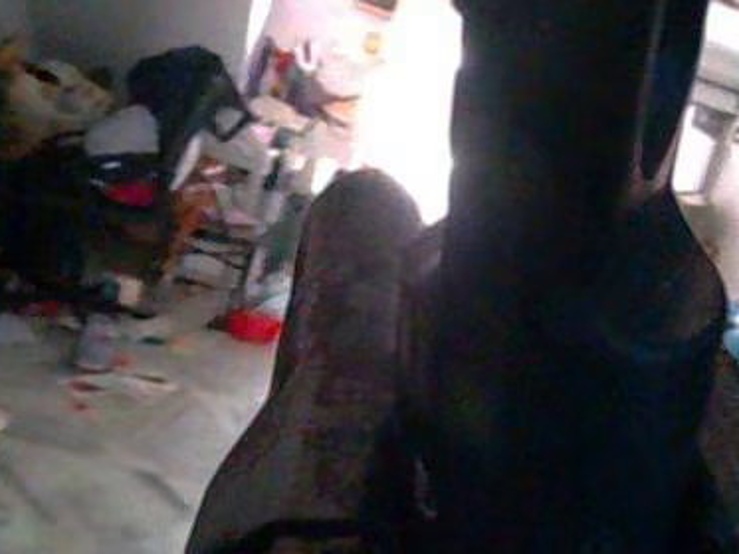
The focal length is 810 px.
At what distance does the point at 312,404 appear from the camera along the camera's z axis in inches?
2.56

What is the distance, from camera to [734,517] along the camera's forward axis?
2.25 inches

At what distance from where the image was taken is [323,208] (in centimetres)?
9.8

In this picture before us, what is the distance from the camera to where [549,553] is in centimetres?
5.8

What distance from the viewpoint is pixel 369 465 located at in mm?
61
